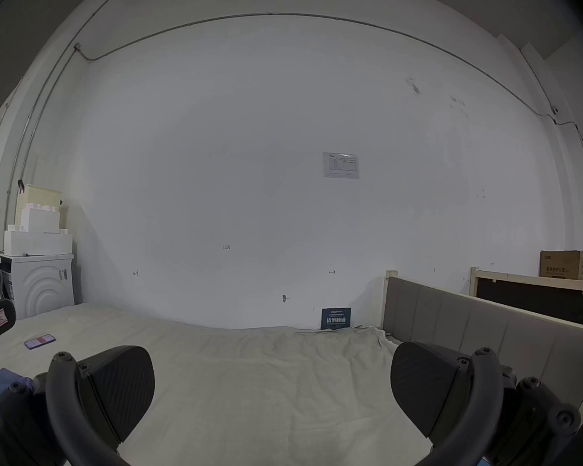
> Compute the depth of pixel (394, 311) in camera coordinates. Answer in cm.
97.4 centimeters.
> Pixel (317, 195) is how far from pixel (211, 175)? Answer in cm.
64.8 centimeters.
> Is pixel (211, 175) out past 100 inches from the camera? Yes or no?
No.
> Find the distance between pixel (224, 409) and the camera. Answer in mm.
440 millimeters.
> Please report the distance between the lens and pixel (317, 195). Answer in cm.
123.4 centimeters.
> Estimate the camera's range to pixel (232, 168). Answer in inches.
47.8 inches.
